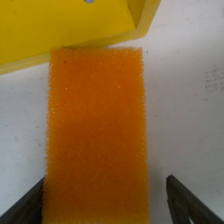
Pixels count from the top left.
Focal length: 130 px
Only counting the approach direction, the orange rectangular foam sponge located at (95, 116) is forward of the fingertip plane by 1.4cm.
